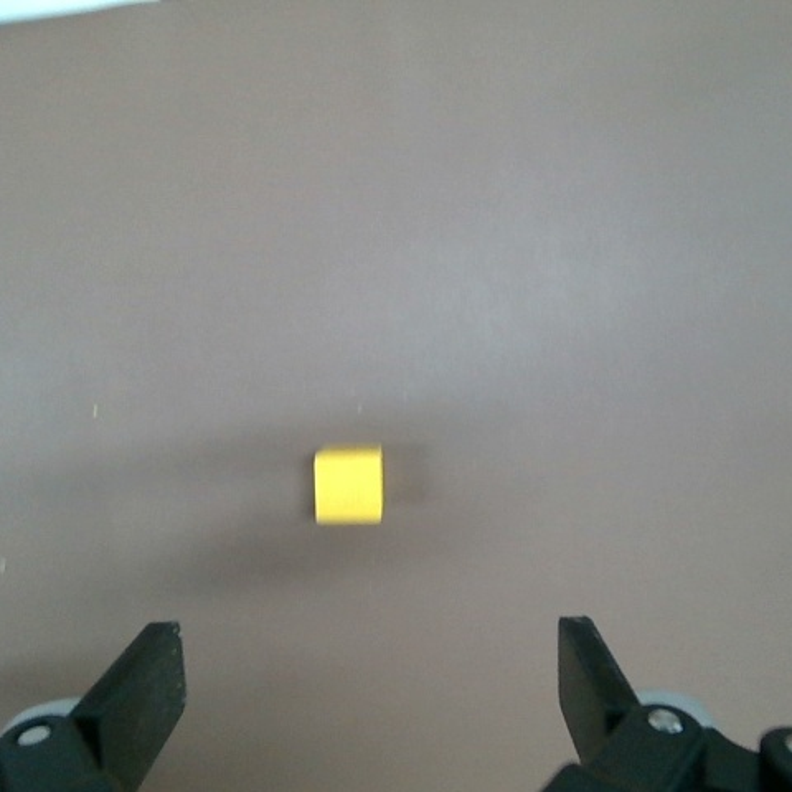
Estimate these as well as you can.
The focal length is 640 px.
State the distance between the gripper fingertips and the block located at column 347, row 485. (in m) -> 0.323 m
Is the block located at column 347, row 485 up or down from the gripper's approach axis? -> down
